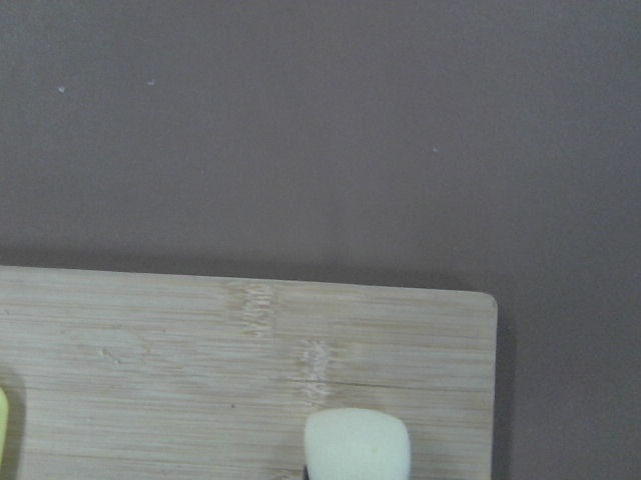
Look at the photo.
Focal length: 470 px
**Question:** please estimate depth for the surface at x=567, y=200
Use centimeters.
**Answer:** Around 18.3 centimetres.

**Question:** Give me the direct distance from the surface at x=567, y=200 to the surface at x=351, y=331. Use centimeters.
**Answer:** Around 10.1 centimetres.

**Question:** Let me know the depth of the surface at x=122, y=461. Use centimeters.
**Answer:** Around 16.2 centimetres.

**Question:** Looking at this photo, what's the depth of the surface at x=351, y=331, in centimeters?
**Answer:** Around 16.4 centimetres.

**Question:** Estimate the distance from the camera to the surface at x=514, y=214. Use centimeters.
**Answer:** Around 18.3 centimetres.

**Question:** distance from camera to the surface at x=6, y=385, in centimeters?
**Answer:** Around 16.3 centimetres.

